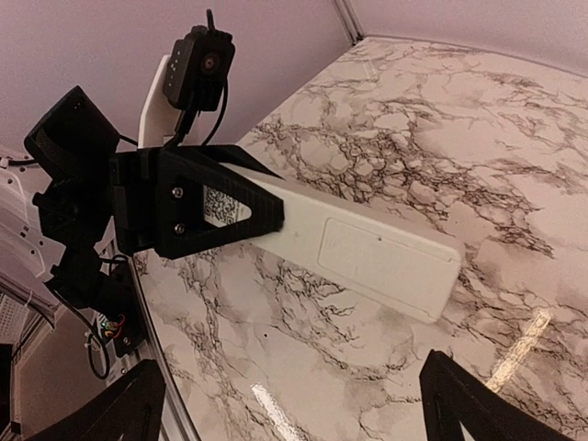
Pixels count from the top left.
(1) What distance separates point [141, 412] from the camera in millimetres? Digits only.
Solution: 77
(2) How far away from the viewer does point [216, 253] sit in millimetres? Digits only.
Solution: 445
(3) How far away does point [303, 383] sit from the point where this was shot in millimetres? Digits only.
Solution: 276
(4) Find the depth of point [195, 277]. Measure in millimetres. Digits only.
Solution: 434
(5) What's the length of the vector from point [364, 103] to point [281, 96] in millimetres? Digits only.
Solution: 280
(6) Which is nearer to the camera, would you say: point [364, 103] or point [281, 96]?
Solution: point [364, 103]
